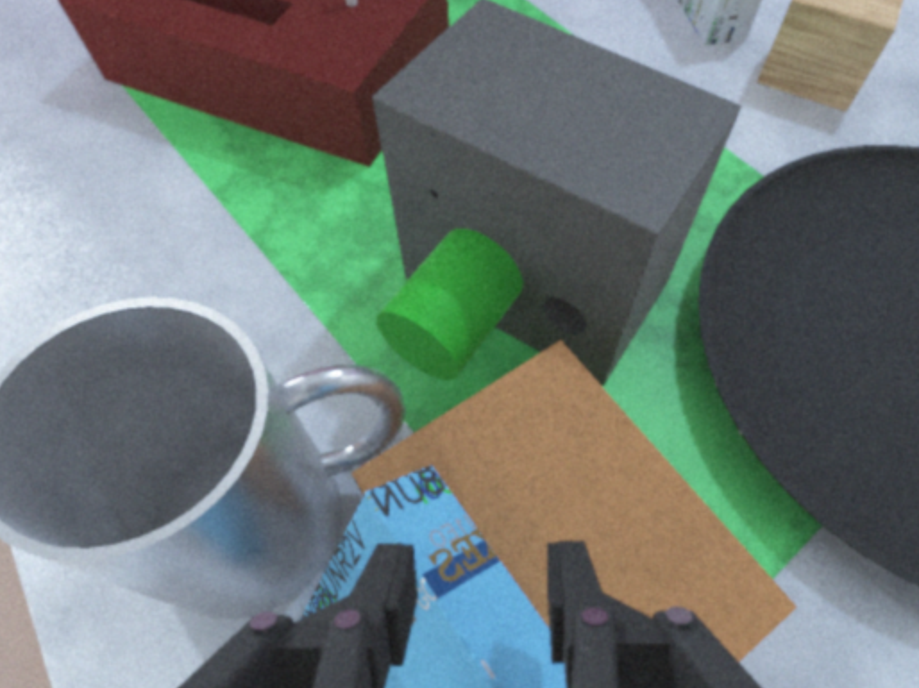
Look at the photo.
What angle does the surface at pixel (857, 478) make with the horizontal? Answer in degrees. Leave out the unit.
13
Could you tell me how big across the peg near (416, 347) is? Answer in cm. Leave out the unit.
4.1
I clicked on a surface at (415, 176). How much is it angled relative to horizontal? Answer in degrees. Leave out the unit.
90
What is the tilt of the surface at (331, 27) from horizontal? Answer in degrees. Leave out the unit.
0
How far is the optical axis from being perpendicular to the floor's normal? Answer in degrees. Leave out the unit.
59
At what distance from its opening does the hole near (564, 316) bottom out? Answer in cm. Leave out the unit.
1.1
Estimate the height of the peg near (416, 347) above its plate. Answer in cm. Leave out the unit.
5.0
